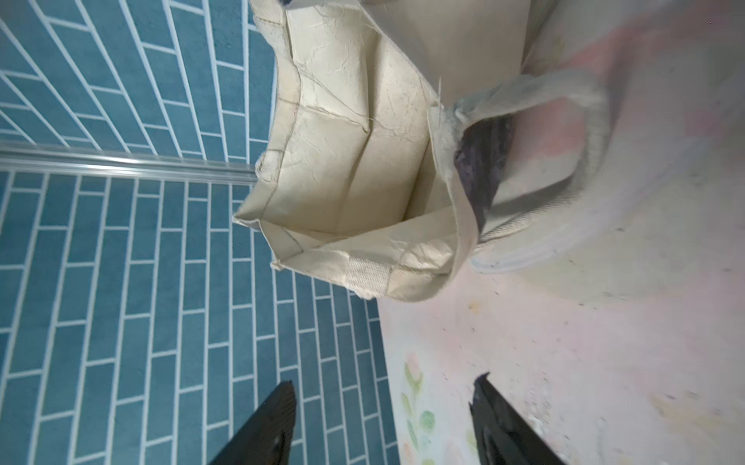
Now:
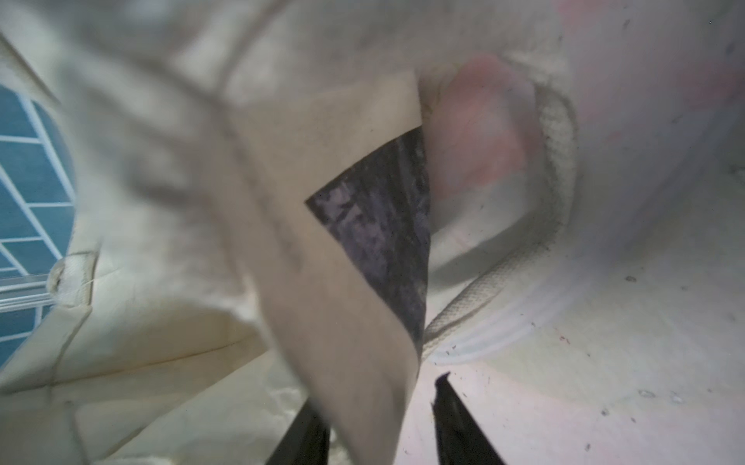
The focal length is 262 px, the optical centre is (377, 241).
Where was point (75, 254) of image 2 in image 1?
[272, 149]
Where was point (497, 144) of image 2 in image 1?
[568, 130]
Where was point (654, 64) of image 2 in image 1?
[679, 101]
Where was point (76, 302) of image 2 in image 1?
[271, 179]
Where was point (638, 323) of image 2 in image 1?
[616, 255]
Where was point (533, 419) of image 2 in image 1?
[537, 307]
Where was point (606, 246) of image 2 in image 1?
[613, 208]
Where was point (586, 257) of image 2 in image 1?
[599, 214]
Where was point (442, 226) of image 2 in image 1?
[509, 178]
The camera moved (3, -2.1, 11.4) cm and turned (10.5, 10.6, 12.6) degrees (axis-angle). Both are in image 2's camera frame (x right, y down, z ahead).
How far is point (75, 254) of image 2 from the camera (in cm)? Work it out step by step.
Match in image 1: (272, 149)
Lens distortion: small
With the camera's turn undone = (272, 149) rotated by (-10.5, -10.6, -12.6) degrees = (202, 225)
Shift in x = 202 − 75 = 127 px
Pixels from centre = 202 − 377 = -175 px
Depth = (focal length × move right − pixels from centre × move ahead) ÷ shift = (262 × 3 − (-175) × 11.4) ÷ 127 = (786 − (-1995)) ÷ 127 = 2781 ÷ 127 = 21.9 cm
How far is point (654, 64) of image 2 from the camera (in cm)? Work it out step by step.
Match in image 1: (679, 101)
Lens distortion: small, but non-square pixels can throw off triangulation
Estimated depth ≈ 10.5 cm
